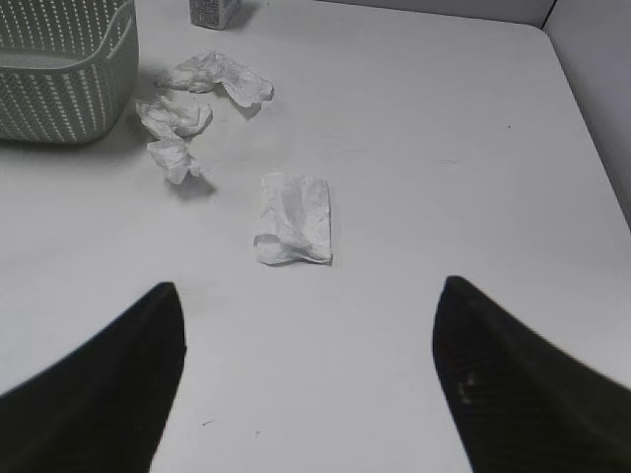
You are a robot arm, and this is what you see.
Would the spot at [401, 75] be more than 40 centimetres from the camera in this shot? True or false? true
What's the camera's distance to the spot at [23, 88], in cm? 34.0
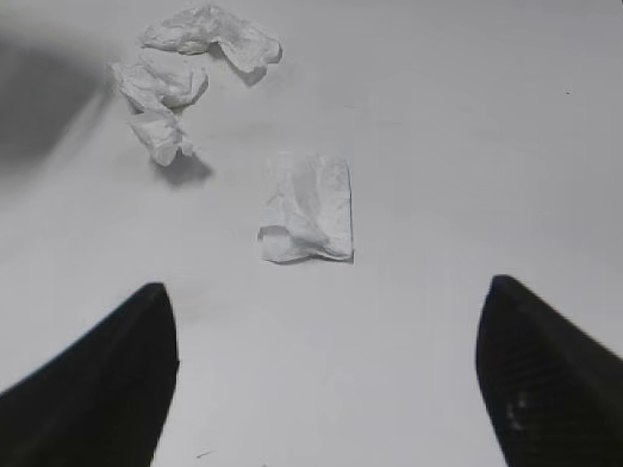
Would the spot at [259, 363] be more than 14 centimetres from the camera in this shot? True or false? true
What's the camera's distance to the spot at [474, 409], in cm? 31.3
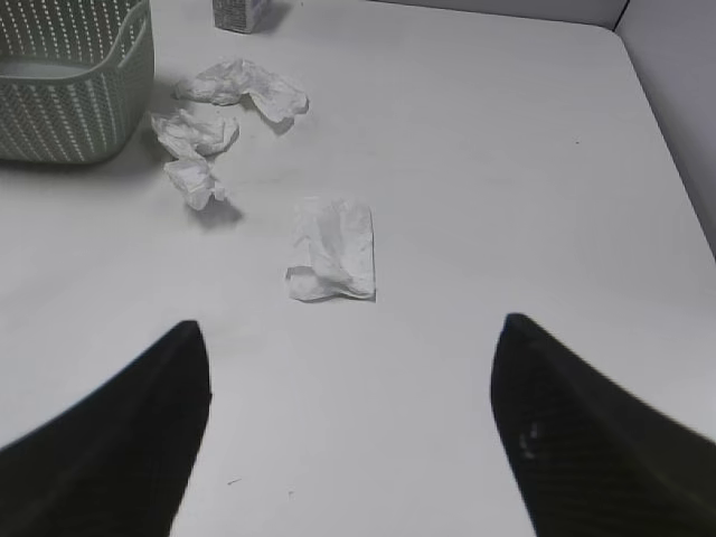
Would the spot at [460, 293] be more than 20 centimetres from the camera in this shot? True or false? true
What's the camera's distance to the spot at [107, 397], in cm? 8.6
